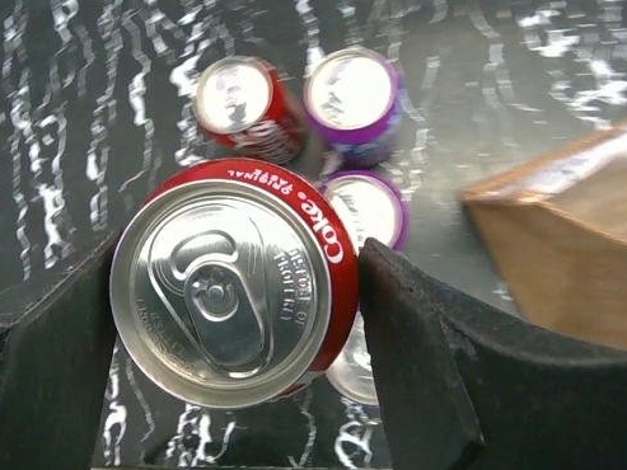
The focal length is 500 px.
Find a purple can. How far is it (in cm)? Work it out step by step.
Pixel: (354, 88)
Edge pixels: (322, 137), (396, 72)
Apparent size = √((396 − 322)² + (137 − 72)²) = 98 px
True size ≈ 6.1 cm
Distance from the camera = focal length × true size / apparent size = 500 × 6.1 / 98 = 31.1 cm
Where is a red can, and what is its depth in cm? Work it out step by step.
Pixel: (247, 111)
Edge pixels: (234, 147), (274, 67)
Apparent size = √((274 − 234)² + (147 − 67)²) = 89 px
True size ≈ 6.1 cm
Distance from the camera = focal length × true size / apparent size = 500 × 6.1 / 89 = 34.3 cm
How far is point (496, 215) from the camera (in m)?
0.351
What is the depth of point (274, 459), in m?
0.414
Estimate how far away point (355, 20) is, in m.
0.439
